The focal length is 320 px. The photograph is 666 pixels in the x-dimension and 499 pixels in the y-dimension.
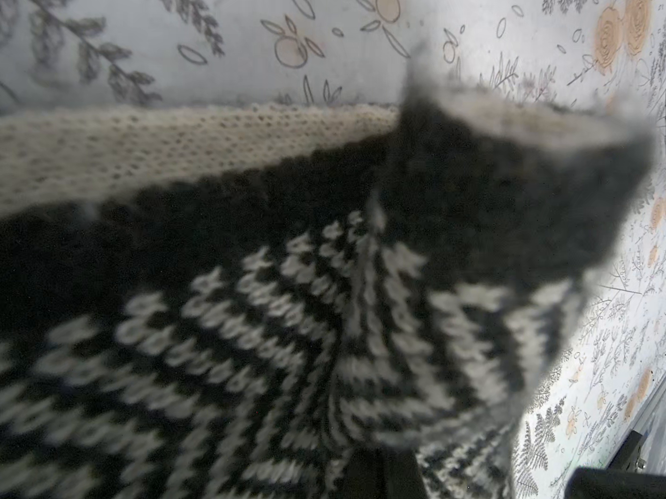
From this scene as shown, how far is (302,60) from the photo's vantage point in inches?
3.20

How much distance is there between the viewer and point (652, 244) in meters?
0.240

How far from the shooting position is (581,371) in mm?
212

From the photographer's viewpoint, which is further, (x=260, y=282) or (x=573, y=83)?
(x=573, y=83)

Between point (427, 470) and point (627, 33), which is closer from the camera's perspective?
point (427, 470)

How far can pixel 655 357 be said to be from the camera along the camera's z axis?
31.2cm

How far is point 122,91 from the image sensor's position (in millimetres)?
68

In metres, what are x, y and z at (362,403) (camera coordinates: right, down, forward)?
(0.007, 0.033, 0.073)

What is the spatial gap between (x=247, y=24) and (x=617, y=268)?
0.906 feet

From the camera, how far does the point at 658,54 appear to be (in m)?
0.179

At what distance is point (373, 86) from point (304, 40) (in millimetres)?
22

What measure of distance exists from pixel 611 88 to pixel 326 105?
0.594 ft

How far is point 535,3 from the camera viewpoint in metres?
0.118

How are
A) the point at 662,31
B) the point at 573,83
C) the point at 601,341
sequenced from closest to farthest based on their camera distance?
the point at 573,83, the point at 662,31, the point at 601,341

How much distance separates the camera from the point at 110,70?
67 mm

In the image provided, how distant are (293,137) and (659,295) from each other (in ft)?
1.322

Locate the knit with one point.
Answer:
(459, 259)

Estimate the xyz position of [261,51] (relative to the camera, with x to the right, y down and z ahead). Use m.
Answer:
(-0.016, -0.043, 0.077)
